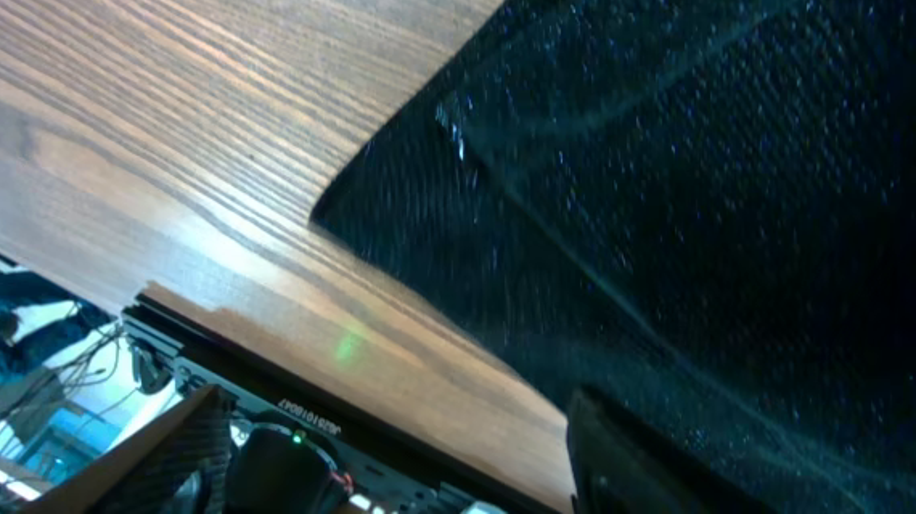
Query: Tell me whether the black cloth at (632, 191) is above or below the gripper axis in the wrist view, and how far.
Result: 0.7cm up
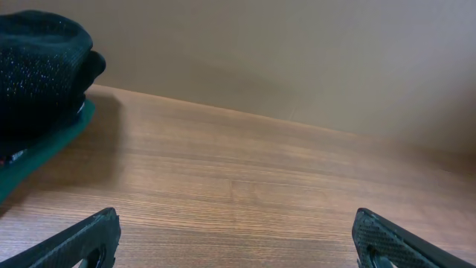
Query: Tell me whether the cloth at (52, 66) is above or below the gripper axis in the wrist view, and how far.
(A) 2.1cm down
(B) 2.1cm up
Result: B
